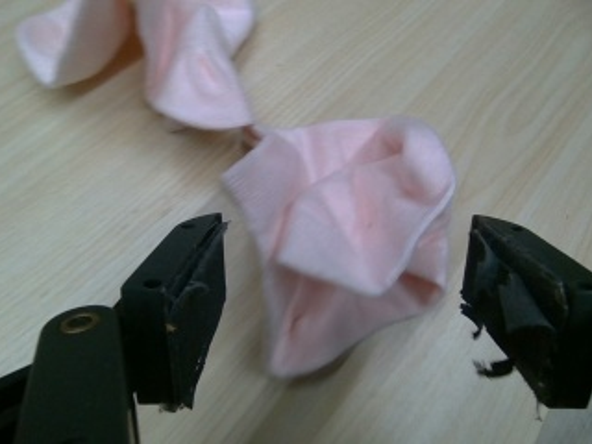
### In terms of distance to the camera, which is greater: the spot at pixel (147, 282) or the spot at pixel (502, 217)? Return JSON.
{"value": "spot at pixel (502, 217)"}

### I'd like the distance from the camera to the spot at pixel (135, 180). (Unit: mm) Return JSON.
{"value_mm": 148}

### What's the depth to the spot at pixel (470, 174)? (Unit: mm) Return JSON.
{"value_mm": 167}

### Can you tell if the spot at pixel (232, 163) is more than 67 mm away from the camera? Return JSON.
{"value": true}

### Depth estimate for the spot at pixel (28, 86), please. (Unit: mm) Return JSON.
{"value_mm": 160}

